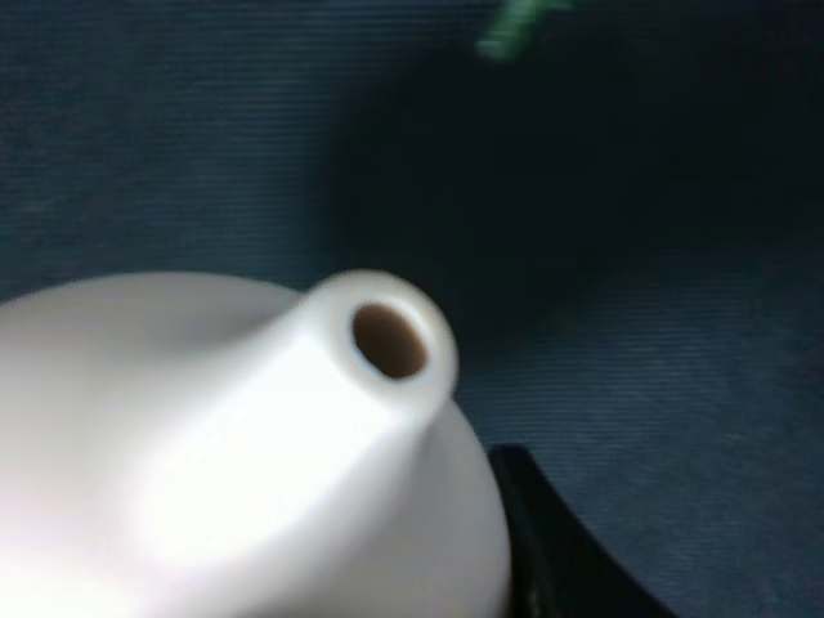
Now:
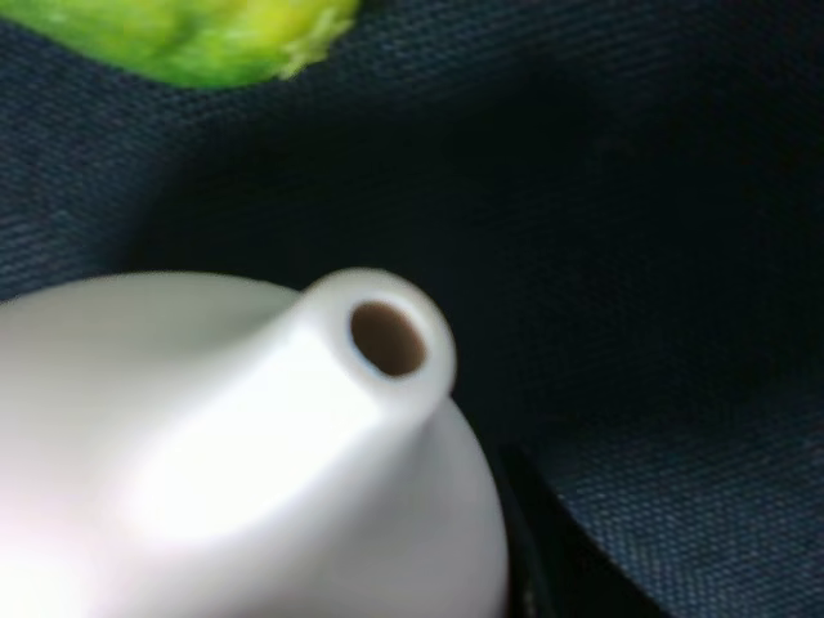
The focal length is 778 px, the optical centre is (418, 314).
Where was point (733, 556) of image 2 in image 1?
out of view
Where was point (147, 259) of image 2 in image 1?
out of view
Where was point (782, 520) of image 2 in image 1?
out of view
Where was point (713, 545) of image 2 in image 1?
out of view
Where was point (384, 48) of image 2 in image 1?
out of view
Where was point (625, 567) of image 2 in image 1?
out of view
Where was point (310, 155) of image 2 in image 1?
out of view
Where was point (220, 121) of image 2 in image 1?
out of view
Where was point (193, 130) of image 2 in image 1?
out of view
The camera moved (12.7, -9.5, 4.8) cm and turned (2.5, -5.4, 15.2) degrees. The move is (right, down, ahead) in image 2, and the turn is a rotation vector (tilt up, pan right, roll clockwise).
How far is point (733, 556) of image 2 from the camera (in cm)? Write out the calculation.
Match in image 1: out of view, so can't triangulate
Estimated depth: about 14.6 cm
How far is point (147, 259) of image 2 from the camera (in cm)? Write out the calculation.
Match in image 1: out of view, so can't triangulate
Estimated depth: about 12.9 cm
